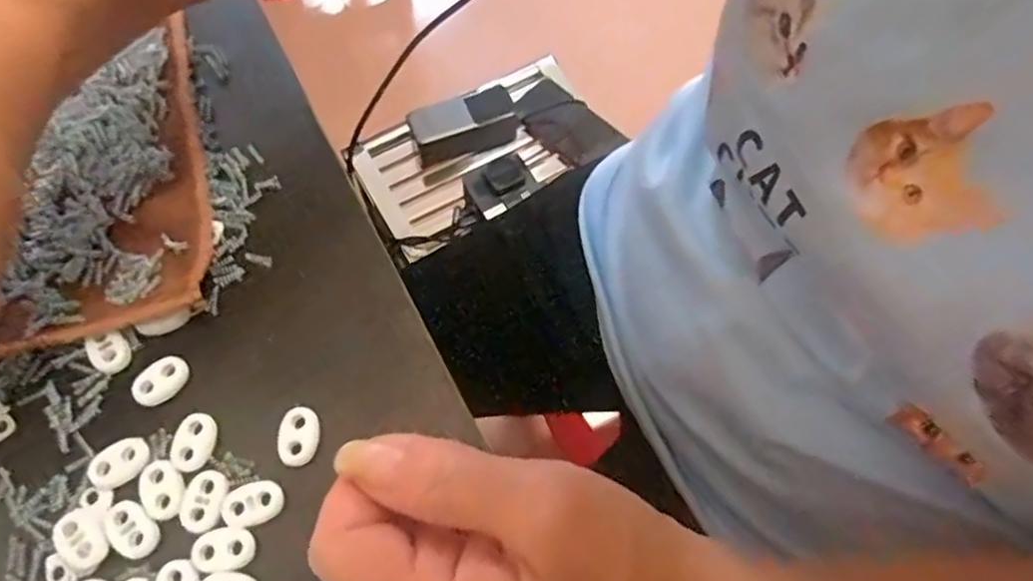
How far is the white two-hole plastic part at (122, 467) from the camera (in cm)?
25.2
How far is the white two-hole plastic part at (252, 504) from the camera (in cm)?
24.4
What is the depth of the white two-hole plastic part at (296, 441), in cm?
25.3
